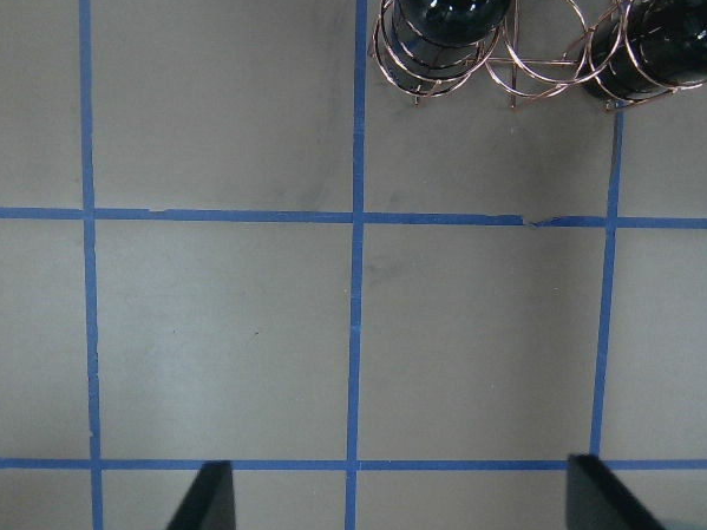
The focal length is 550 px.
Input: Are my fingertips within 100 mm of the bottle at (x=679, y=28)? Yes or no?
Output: no
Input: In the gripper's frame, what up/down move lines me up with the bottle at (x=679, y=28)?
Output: 198 mm up
